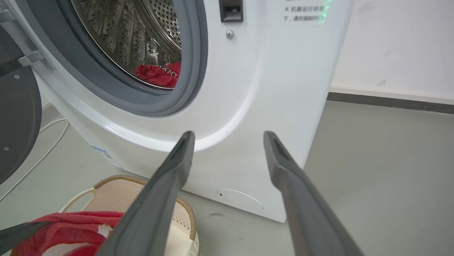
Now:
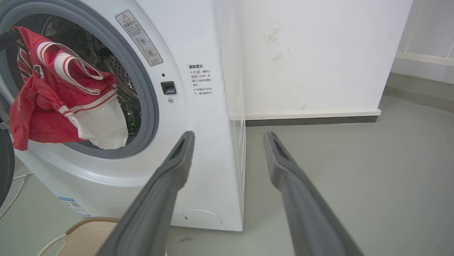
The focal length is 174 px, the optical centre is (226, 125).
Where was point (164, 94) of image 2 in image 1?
[222, 22]
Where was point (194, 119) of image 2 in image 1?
[267, 72]
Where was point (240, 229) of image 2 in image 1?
[283, 220]
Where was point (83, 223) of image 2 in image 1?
[111, 179]
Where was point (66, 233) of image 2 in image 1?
[95, 187]
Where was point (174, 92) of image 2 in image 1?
[240, 19]
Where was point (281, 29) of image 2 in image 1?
out of view
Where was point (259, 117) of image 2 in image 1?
hidden
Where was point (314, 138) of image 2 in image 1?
[387, 124]
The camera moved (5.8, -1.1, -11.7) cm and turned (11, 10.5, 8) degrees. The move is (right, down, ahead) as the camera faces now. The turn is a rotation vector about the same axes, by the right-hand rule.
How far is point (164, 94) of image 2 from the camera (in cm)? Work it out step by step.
Same point in image 1: (222, 22)
Lens distortion: small
Corrected for the turn = (222, 22) rotated by (-11, -10.5, -8) degrees = (180, 64)
Shift in y = 64 - 94 = -30 px
Pixels from centre = 64 - 125 = -61 px
Depth = (focal length · move down - pixels from centre · move ahead) / shift = (174 · (-1.1) - (-61) · (-11.7)) / (-30) = (-191.4 - 713.7) / (-30) = -905.1 / (-30) = 30.2 cm
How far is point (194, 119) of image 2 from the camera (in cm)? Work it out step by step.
Same point in image 1: (267, 72)
Lens distortion: small
Corrected for the turn = (267, 72) rotated by (-11, -10.5, -8) degrees = (228, 105)
Shift in x = 228 - 194 = 34 px
Pixels from centre = 228 - 226 = 2 px
Depth = (focal length · move right - pixels from centre · move ahead) / shift = (174 · 5.8 - 2 · (-11.7)) / 34 = (1009.2 - (-23.4)) / 34 = 1032.6 / 34 = 30.4 cm
